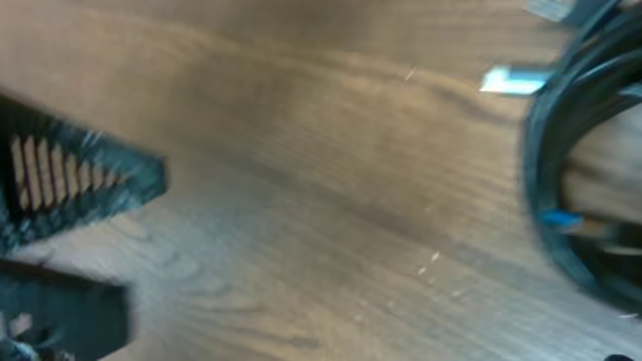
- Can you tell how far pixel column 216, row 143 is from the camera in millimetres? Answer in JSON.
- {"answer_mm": 357}
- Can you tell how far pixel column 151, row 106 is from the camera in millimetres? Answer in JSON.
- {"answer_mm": 406}
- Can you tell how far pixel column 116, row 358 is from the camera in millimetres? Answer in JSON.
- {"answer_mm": 479}
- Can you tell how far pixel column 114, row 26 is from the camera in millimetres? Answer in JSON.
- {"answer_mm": 432}
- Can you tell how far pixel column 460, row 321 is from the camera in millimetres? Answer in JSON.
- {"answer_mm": 247}
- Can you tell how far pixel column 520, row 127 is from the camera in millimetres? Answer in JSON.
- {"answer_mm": 221}
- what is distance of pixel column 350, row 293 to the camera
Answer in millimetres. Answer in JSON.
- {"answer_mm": 291}
